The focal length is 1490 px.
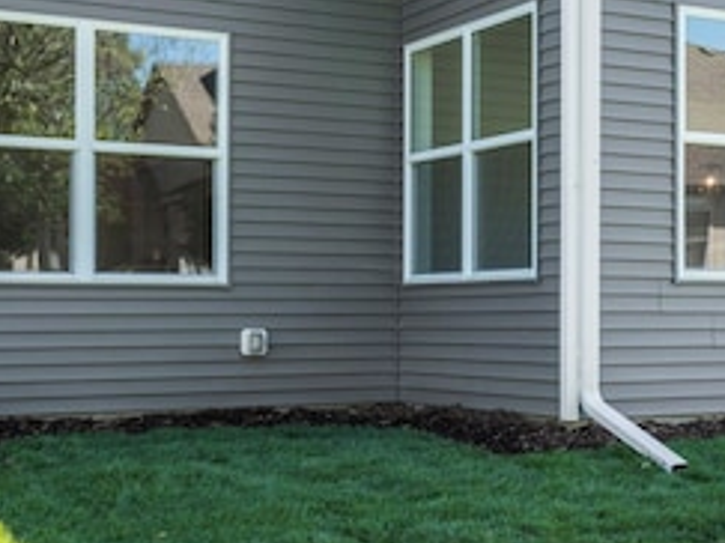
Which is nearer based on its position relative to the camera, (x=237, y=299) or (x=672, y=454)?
(x=672, y=454)

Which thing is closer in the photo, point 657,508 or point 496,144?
point 657,508

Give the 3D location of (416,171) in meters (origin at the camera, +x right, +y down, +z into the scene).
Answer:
(0.33, -0.62, 9.34)

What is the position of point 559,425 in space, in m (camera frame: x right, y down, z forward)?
(0.99, 0.78, 7.52)

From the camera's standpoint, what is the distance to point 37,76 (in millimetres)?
8633

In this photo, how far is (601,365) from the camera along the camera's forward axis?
7.60m

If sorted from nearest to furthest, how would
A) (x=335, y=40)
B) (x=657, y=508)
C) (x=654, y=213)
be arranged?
(x=657, y=508), (x=654, y=213), (x=335, y=40)

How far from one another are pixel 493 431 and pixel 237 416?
186 cm

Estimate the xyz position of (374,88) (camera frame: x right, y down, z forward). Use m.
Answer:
(0.07, -1.15, 9.39)

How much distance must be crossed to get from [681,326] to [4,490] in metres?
3.49

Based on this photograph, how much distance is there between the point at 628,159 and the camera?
7701 mm

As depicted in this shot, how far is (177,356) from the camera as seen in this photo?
897 cm

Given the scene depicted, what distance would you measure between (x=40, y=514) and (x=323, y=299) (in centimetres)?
357

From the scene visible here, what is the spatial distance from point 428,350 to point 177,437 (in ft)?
5.65

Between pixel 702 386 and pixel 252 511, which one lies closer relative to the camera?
pixel 252 511

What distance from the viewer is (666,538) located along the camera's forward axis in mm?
5568

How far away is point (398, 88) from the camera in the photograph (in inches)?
371

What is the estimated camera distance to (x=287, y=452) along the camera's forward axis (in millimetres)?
7402

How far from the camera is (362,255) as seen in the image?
9397 mm

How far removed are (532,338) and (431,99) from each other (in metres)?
1.98

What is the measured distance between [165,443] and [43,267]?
148cm

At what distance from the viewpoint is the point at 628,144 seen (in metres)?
7.69

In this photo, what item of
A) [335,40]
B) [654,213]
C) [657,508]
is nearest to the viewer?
[657,508]
